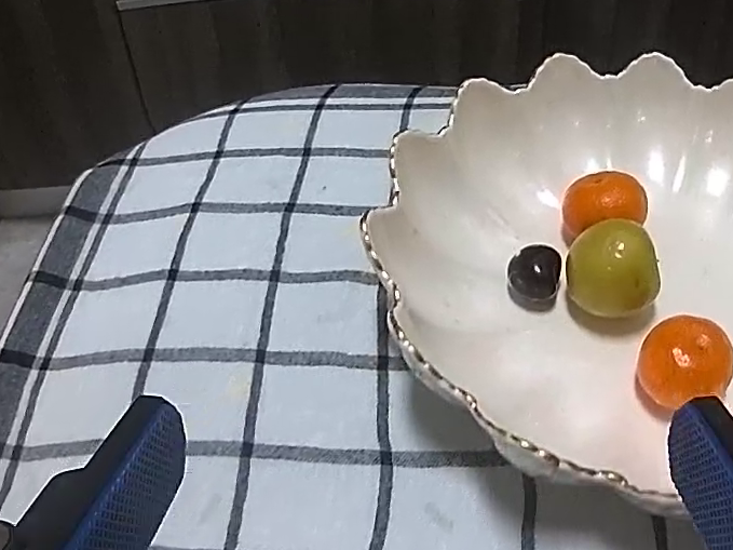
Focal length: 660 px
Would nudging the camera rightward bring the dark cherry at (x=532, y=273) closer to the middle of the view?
yes
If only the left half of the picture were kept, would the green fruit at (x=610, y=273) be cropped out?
yes
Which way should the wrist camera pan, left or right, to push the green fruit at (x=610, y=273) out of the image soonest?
left
